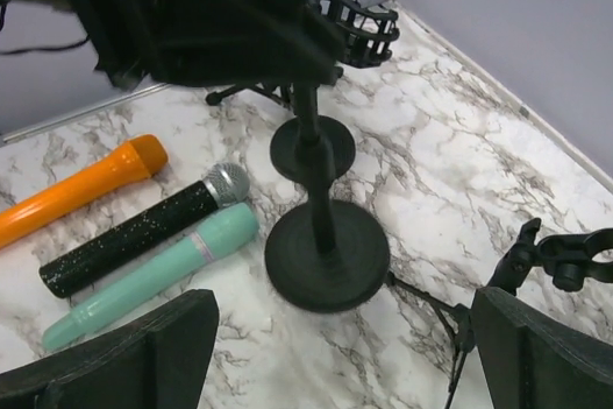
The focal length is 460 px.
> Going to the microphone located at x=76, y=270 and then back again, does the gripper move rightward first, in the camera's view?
No
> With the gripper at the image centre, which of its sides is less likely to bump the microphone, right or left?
Right
